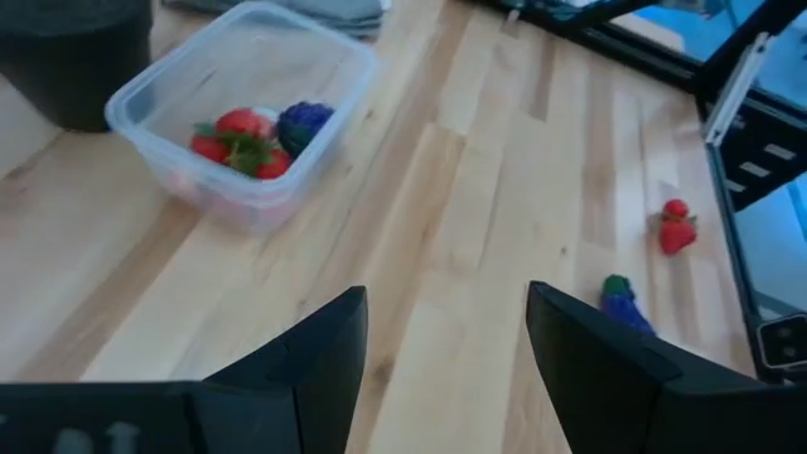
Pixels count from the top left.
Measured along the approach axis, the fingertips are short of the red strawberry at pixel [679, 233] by 290 mm.
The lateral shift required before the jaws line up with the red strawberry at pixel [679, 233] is 265 mm right.
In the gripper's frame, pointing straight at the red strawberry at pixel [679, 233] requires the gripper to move down.
